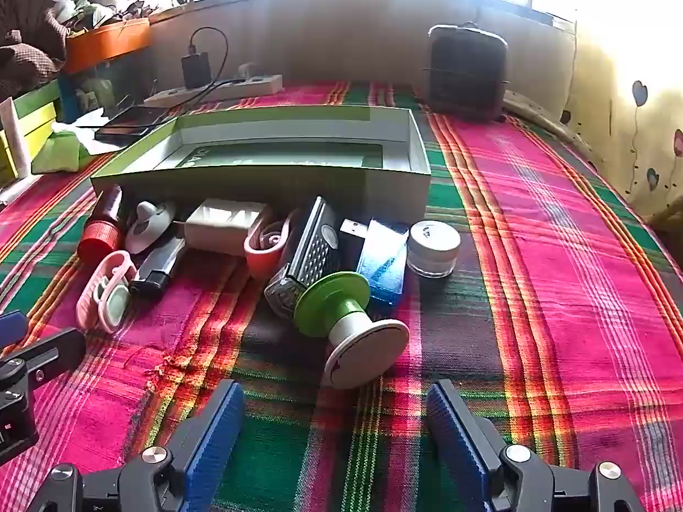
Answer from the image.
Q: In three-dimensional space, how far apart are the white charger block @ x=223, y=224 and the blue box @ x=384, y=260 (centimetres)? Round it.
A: About 9 centimetres.
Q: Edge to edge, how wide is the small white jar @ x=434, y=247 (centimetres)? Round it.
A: About 3 centimetres.
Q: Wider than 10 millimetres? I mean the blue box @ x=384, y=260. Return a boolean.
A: True
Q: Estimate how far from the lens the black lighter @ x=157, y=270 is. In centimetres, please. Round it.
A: About 16 centimetres.
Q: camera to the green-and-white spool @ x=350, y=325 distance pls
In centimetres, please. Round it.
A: About 12 centimetres.
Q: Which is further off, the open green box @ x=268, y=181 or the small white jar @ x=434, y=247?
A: The open green box.
